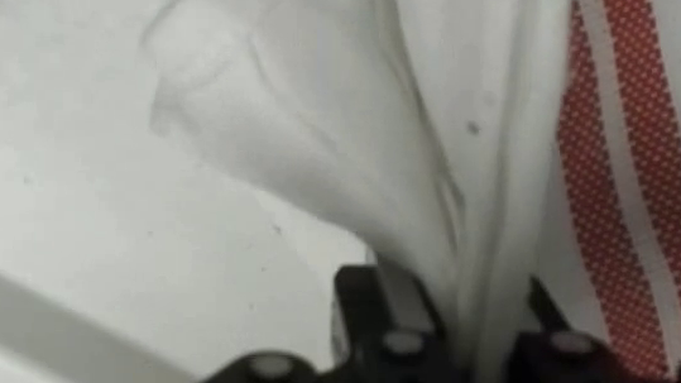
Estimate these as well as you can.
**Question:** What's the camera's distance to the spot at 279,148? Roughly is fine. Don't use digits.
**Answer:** Sixteen centimetres

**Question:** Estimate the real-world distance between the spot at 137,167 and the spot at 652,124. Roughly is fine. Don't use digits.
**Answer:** Fourteen centimetres

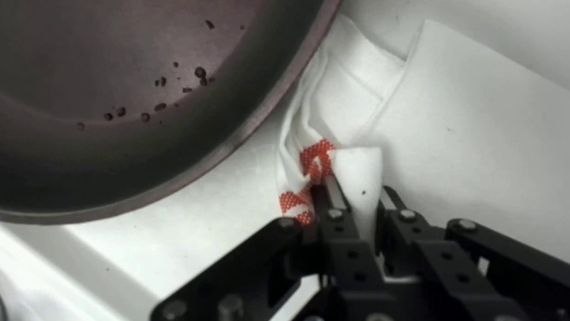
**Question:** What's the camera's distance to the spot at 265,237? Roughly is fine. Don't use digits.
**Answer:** Eleven centimetres

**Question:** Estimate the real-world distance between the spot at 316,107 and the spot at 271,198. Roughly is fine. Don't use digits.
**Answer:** Six centimetres

